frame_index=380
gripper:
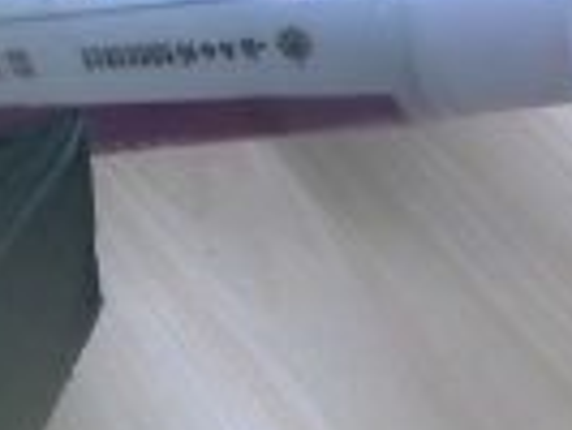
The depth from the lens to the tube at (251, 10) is 136 mm.
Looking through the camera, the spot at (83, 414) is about 248 mm away.
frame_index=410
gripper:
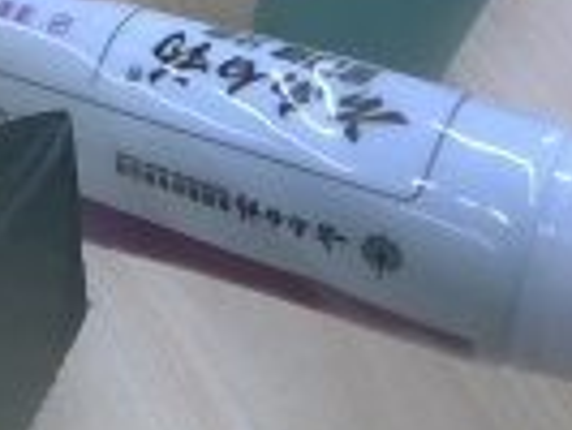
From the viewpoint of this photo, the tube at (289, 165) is 110 mm away.
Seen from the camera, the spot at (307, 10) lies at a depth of 285 mm.
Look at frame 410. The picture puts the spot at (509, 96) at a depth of 338 mm.
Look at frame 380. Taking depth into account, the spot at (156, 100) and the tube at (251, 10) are 23 mm apart.
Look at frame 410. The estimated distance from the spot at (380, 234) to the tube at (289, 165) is 13 mm.
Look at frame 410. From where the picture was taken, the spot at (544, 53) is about 360 mm away.
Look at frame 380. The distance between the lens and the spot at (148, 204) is 294 mm.
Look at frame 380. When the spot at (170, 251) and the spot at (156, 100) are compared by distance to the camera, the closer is the spot at (156, 100).
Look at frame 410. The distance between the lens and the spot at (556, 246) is 102 mm.
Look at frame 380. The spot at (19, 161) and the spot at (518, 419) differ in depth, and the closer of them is the spot at (19, 161).
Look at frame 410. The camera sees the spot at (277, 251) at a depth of 114 mm.
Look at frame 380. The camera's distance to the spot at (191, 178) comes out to 300 mm.
